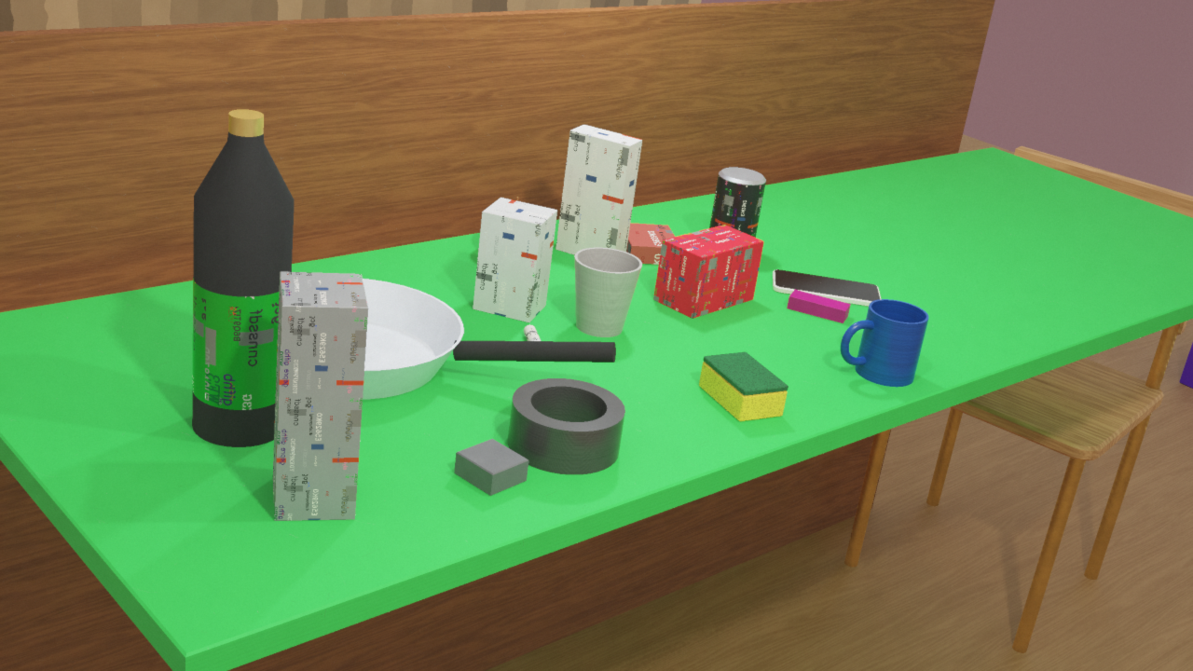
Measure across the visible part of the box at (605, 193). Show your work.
Real span ≈ 9.7 cm
Edge pixels: (563, 187), (633, 197)
Span in pixels = sqrt((633 - 563)^2 + (197 - 187)^2) = 71 px
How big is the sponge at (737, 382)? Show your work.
Real span ≈ 10.6 cm
Edge pixels: (704, 356), (779, 416)
Span in pixels = sqrt((779 - 704)^2 + (416 - 356)^2) = 96 px
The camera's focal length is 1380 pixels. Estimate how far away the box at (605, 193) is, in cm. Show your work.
Depth = focal length * real span / span in pixels = 1380 * 9.7 / 71 = 188.5 cm
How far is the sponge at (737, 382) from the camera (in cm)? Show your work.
Depth = focal length * real span / span in pixels = 1380 * 10.6 / 96 = 152.4 cm
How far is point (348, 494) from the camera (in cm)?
119.8
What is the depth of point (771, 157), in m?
2.387
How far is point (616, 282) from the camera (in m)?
1.597
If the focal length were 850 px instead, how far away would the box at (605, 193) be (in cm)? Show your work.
Depth = focal length * real span / span in pixels = 850 * 9.7 / 71 = 116.1 cm
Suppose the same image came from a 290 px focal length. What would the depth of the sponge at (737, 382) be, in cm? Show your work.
Depth = focal length * real span / span in pixels = 290 * 10.6 / 96 = 32.0 cm
